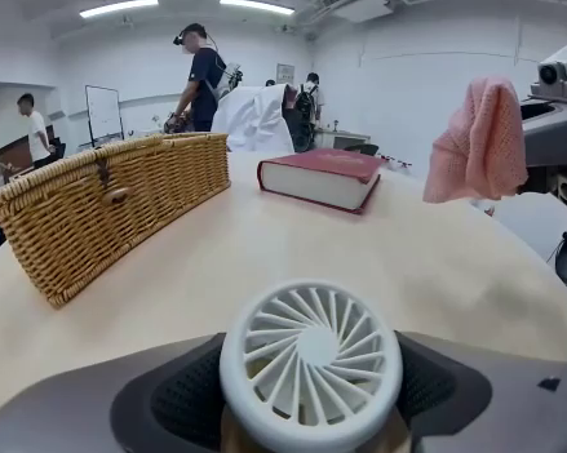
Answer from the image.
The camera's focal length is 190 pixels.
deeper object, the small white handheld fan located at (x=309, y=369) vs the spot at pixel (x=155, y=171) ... the spot at pixel (x=155, y=171)
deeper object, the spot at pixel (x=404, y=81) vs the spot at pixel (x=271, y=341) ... the spot at pixel (x=404, y=81)
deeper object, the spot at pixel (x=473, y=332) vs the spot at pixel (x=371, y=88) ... the spot at pixel (x=371, y=88)
